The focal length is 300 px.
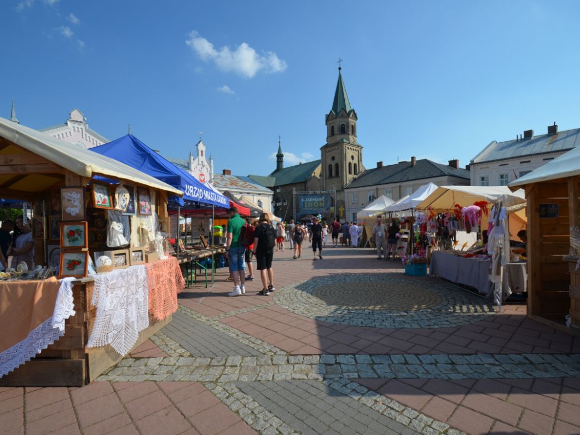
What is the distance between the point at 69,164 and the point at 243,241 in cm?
365

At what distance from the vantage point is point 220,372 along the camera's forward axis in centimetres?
308

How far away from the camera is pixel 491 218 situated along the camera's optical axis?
5.87 metres

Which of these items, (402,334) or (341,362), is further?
(402,334)

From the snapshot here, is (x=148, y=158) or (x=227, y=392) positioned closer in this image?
(x=227, y=392)

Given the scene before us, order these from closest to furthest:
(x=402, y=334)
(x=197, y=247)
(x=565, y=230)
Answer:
(x=402, y=334), (x=565, y=230), (x=197, y=247)

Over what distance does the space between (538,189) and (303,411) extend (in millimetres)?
4844

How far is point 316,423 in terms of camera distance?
229 cm

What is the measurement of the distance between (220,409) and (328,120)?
180 ft

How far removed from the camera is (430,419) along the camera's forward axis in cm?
232

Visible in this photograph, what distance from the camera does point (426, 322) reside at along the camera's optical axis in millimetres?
4496

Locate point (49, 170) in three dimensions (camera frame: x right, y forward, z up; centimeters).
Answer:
(-245, 305, 48)

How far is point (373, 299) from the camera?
578cm

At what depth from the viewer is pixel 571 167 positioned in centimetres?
388

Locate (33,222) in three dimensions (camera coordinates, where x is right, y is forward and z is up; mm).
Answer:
(-4282, 4995, -91)

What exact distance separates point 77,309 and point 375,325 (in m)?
3.66

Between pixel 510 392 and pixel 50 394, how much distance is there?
410cm

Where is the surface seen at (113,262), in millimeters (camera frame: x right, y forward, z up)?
(-2084, 3549, -530)

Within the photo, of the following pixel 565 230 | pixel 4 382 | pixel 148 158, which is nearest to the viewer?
pixel 4 382

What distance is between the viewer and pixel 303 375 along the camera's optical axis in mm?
3015

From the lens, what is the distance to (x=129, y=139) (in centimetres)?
661

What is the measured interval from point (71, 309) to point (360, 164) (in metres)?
52.2

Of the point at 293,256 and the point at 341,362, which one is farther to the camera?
the point at 293,256
